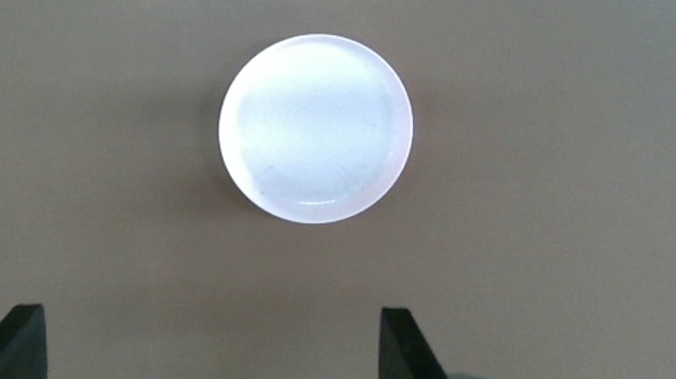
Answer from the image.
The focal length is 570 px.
In this wrist-cam shot, is the white dish located at <315, 127> right of the fingers?
[A] No [B] Yes
[B]
What is the distance between the camera and the white dish located at <315, 127>?
[A] 0.315 metres [B] 0.559 metres
[B]
